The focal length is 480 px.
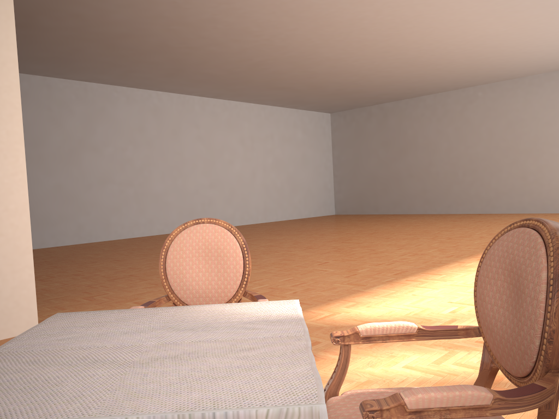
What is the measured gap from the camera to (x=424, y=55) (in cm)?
1119

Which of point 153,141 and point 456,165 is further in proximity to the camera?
point 456,165

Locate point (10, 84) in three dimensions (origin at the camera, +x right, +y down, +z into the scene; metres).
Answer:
(-2.10, -1.02, 3.78)

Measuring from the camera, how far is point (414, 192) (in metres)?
16.8

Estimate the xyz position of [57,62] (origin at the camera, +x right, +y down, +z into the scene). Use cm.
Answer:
(-470, -324, 1023)

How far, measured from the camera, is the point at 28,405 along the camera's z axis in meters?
0.84

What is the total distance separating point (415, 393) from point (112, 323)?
86 centimetres

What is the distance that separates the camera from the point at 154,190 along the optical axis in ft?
43.9

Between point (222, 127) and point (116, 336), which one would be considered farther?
point (222, 127)

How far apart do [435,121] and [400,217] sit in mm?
3471

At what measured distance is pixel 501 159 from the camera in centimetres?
1473

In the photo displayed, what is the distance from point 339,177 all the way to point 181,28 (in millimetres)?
11373

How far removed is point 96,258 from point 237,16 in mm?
4901

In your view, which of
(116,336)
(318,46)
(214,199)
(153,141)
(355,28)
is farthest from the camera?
(214,199)

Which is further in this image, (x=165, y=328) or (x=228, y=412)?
(x=165, y=328)

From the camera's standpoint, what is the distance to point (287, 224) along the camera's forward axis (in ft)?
49.2

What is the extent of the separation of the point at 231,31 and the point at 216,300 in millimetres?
7836

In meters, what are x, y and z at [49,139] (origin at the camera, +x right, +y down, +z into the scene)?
(-5.40, -1.78, 11.39)

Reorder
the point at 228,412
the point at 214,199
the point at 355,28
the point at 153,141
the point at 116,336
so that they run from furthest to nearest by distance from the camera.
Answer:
the point at 214,199, the point at 153,141, the point at 355,28, the point at 116,336, the point at 228,412

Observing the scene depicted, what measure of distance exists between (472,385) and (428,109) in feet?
54.0

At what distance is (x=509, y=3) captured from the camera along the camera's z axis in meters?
8.18

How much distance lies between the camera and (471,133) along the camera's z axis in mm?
15304

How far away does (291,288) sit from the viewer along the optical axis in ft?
16.7
